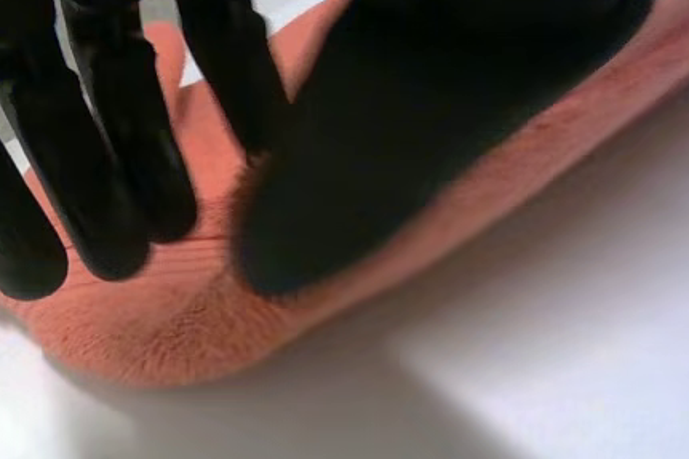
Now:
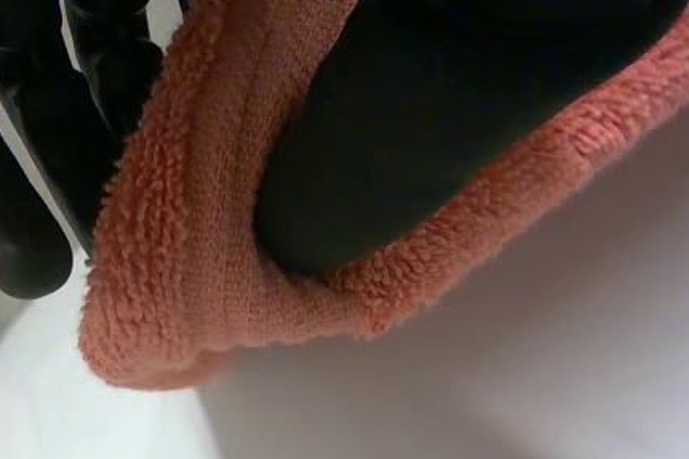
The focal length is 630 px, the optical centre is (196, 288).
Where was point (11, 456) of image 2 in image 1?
out of view
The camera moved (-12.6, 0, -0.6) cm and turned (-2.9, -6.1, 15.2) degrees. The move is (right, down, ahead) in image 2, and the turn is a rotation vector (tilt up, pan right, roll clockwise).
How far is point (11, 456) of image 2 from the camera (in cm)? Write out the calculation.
Match in image 1: out of view, so can't triangulate
Estimated depth ≈ 51.0 cm
